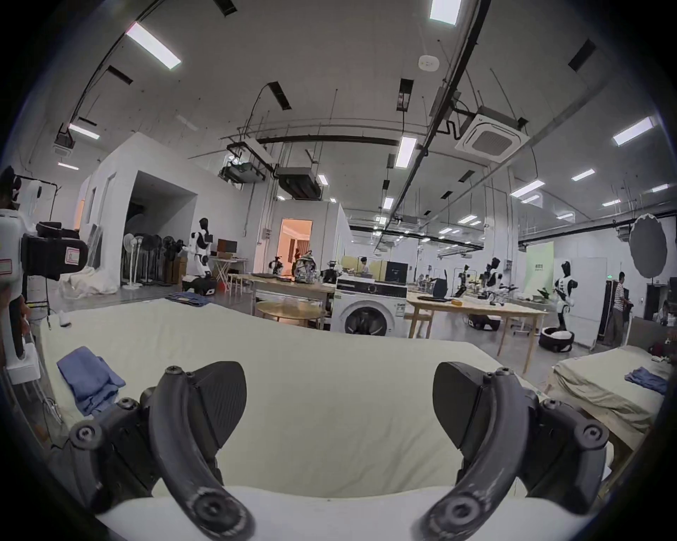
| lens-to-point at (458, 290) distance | 6.0 m |
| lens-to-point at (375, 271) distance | 8.2 m |
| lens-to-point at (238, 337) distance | 0.8 m |
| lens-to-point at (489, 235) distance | 5.5 m |
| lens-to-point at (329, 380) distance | 0.6 m |
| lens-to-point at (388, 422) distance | 0.4 m |
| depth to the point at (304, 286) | 1.8 m |
